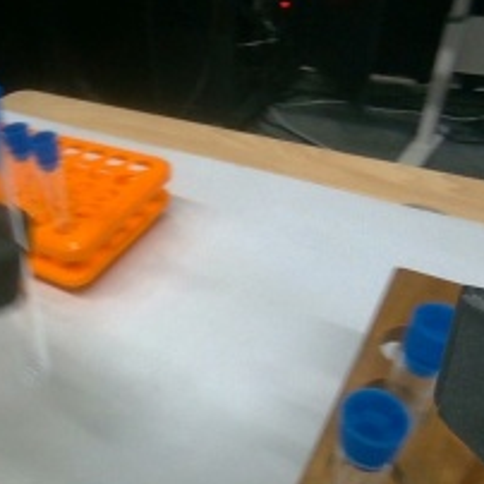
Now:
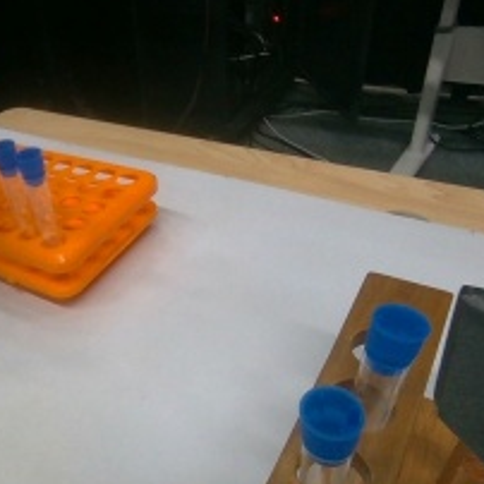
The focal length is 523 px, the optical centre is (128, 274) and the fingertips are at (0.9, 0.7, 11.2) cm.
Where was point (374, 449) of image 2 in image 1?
[407, 452]
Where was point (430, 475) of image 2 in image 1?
[452, 477]
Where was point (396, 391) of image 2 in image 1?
[429, 393]
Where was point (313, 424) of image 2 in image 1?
[354, 428]
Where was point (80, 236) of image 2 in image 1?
[92, 223]
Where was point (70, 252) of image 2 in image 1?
[82, 240]
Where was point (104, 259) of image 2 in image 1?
[116, 247]
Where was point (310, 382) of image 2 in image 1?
[336, 380]
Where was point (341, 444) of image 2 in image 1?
[383, 450]
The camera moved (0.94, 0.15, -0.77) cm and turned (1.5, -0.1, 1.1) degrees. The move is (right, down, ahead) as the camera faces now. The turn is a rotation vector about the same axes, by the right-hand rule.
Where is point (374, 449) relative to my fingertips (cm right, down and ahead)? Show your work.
Match in image 1: (407, 452)
Lens distortion: small
With the camera's turn undone = (407, 452) rotated by (-1.5, 0.1, -1.1) degrees = (414, 462)
Disparity in x = 414 - 374 = 40 px
Pixels from centre = 414 - 128 = 286 px
Depth = (focal length * move right - pixels from centre * move ahead) / disparity = (523 * 0.94 - 286 * (-0.77)) / 40 = (491.62 - (-220.22)) / 40 = 711.84 / 40 = 17.8 cm
Right of the camera = (x - centre x) * depth / focal length = (374 - 128) * 17.8 / 523 = 8.4 cm
Down from the camera = (y - centre y) * depth / focal length = (449 - 274) * 17.8 / 523 = 6.0 cm
Offset = (right, down, depth) - fingertips = (8.4, 6.0, 17.8) - (0.9, 0.7, 11.2) = (7.5, 5.3, 6.6) cm
Between the fingers? no
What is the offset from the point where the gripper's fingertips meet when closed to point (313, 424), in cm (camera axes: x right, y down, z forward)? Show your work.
Match in image 1: (354, 428)
Lens distortion: small
With the camera's turn undone = (354, 428) rotated by (-1.5, 0.1, -1.1) degrees = (360, 439)
Disparity in x = 360 - 313 = 47 px
Pixels from centre = 360 - 128 = 232 px
Depth = (focal length * move right - pixels from centre * move ahead) / disparity = (523 * 0.94 - 232 * (-0.77)) / 47 = (491.62 - (-178.64)) / 47 = 670.26 / 47 = 14.3 cm
Right of the camera = (x - centre x) * depth / focal length = (313 - 128) * 14.3 / 523 = 5.1 cm
Down from the camera = (y - centre y) * depth / focal length = (424 - 274) * 14.3 / 523 = 4.1 cm
Offset = (right, down, depth) - fingertips = (5.1, 4.1, 14.3) - (0.9, 0.7, 11.2) = (4.2, 3.4, 3.1) cm
Between the fingers? no
